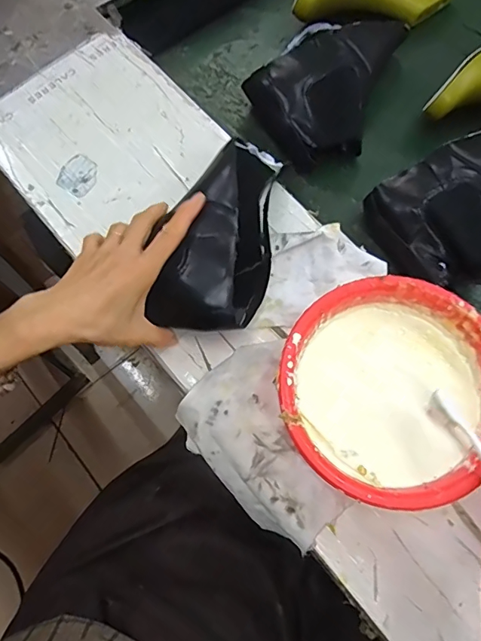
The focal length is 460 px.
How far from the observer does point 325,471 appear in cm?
36.3

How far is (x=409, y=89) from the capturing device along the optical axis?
2.138 ft

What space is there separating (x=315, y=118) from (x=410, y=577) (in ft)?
1.637

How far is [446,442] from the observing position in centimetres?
38.9

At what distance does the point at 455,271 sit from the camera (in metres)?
0.509

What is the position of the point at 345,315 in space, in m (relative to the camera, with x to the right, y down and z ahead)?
(0.099, -0.005, 0.432)

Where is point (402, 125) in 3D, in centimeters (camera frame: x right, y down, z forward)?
(21.8, -26.2, 62.5)

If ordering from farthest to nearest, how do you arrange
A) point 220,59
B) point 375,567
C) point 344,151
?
point 220,59, point 344,151, point 375,567

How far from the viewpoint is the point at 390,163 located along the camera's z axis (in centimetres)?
59.9

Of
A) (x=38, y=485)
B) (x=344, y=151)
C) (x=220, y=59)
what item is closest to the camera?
(x=344, y=151)

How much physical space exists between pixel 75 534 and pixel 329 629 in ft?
0.925

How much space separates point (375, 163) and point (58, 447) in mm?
1016

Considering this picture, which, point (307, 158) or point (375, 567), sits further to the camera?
point (307, 158)

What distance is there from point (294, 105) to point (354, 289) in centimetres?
28.1

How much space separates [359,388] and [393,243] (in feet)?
0.608

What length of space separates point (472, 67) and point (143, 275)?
18.20 inches

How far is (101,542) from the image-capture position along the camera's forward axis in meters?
0.450

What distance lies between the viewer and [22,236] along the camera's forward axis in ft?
3.536

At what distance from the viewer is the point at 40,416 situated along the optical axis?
1197 mm

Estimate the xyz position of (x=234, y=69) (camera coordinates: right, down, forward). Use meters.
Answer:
(-0.008, -0.350, 0.652)

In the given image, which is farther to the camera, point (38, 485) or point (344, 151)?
point (38, 485)

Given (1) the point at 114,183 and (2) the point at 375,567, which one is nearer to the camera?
(2) the point at 375,567

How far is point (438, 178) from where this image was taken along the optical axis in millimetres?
509
